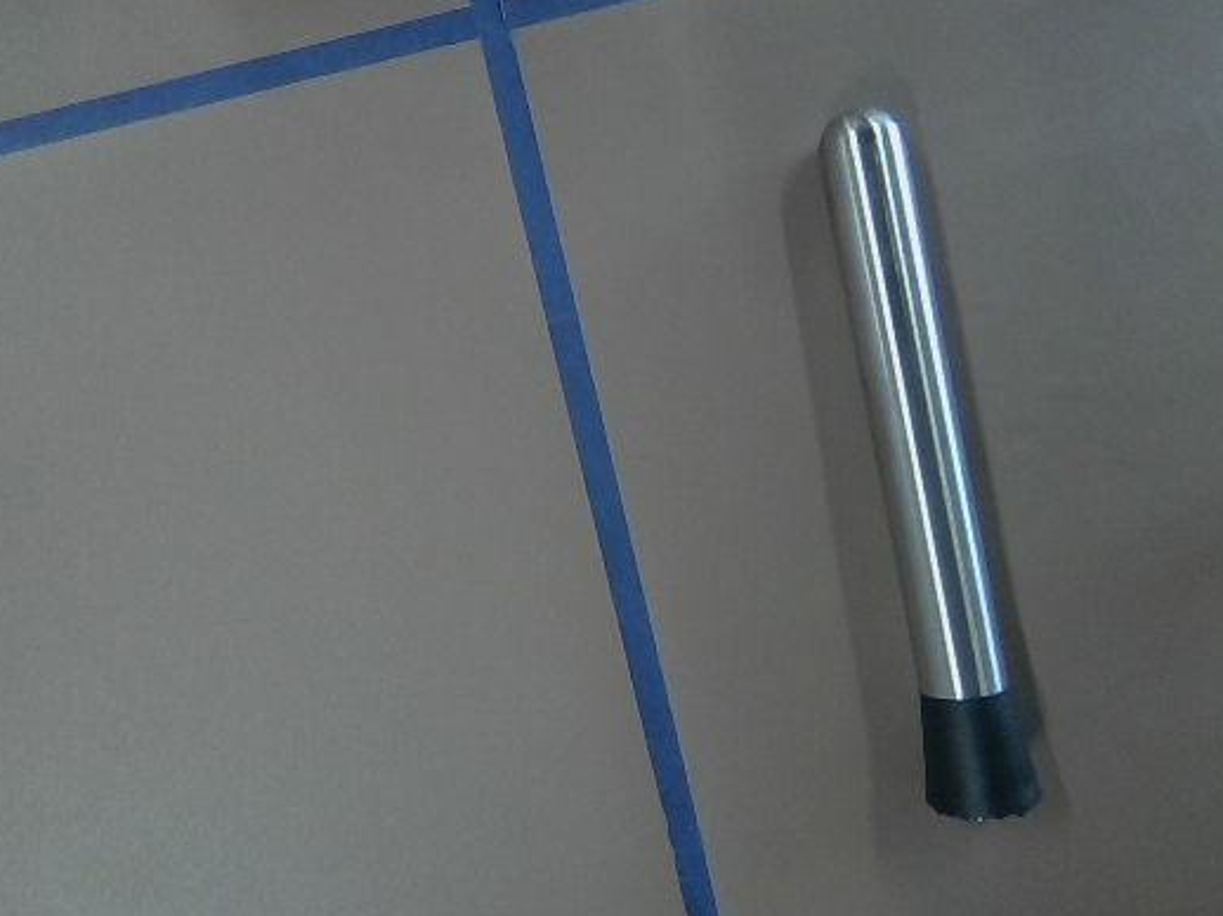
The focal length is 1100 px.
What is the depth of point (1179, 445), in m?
0.337
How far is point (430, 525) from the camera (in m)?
0.341
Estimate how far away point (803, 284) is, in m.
0.336
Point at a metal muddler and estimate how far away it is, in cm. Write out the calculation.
Pixel: (978, 770)
Edge pixels: (847, 117), (988, 818)
Apparent span = √((988 − 847)² + (818 − 117)²) = 715 px
Physical span ≈ 21.1 cm
Distance = focal length × physical span / apparent span = 1100 × 21.1 / 715 = 32.5 cm
